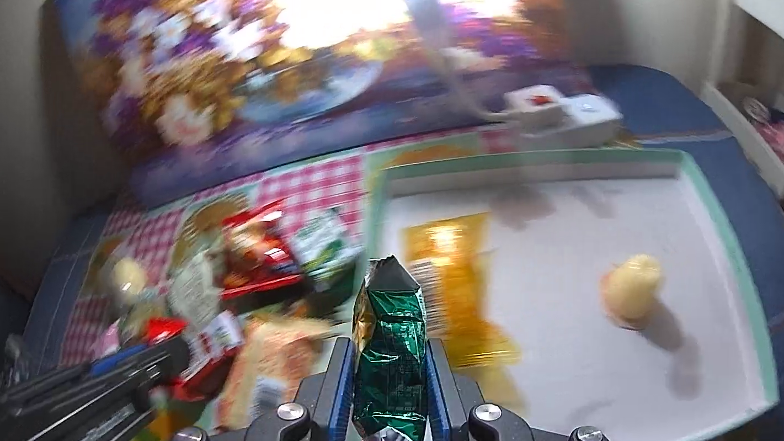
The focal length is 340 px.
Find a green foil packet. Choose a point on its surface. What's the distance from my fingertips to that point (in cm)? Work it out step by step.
Where the fingertips would meet: pixel (387, 350), depth ≈ 12.9 cm
Green foil packet: pixel (389, 415), depth ≈ 9.8 cm
Forward = object depth − fingertip depth = 9.8 − 12.9 = -3.1 cm
Right of the fingertips ≈ 0.0 cm
Down from the fingertips ≈ 1.3 cm
Total distance = √(forward² + right² + down²) = √((-3.1)² + 0.0² + 1.3²) = 3.4 cm
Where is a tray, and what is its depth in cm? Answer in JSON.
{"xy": [649, 393], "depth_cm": 15.5}
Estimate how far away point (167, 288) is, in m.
0.321
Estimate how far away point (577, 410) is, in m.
0.167
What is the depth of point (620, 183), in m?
0.243
